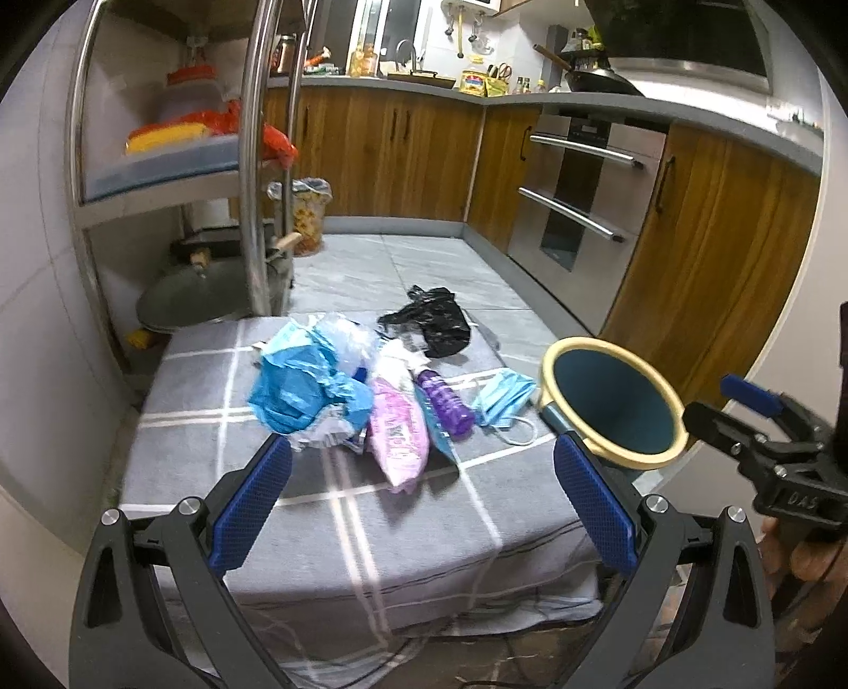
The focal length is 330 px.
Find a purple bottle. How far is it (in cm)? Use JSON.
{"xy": [448, 406], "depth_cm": 35.3}
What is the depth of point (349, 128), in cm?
119.9
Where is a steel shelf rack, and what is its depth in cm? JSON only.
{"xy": [255, 159], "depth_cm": 34.7}
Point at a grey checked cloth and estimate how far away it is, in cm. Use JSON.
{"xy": [371, 530], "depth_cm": 25.1}
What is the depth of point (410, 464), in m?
0.262
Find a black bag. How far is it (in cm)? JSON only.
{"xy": [435, 321], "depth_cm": 42.5}
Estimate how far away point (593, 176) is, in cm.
74.3
